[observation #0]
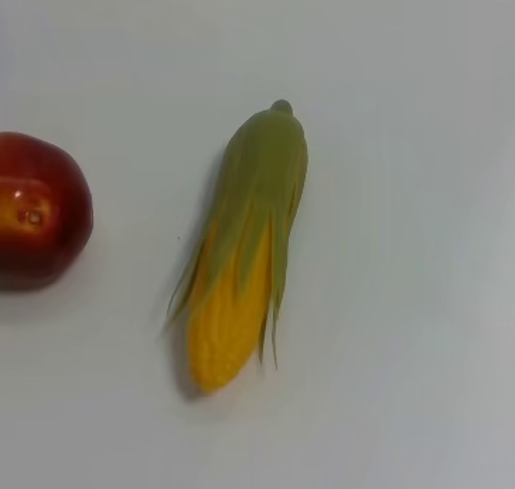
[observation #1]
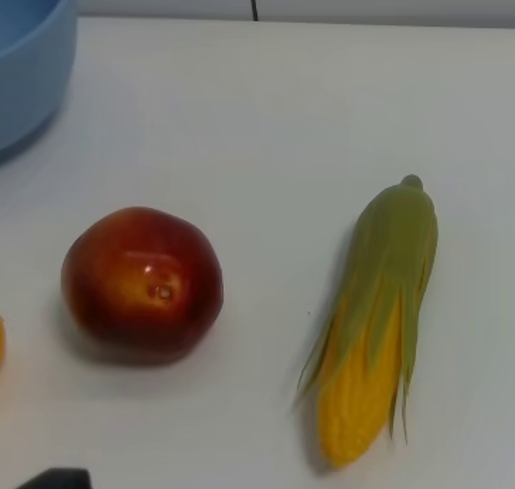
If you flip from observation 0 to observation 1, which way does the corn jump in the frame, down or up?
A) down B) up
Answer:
A) down
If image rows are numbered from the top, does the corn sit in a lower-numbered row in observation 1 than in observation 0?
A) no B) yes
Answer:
A) no
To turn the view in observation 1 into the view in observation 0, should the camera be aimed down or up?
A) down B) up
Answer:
A) down
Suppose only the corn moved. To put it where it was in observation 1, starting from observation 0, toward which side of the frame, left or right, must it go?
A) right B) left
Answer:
A) right
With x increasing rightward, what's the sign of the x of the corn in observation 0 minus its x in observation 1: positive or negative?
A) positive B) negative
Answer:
B) negative
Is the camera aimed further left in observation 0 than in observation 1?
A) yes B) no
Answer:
B) no
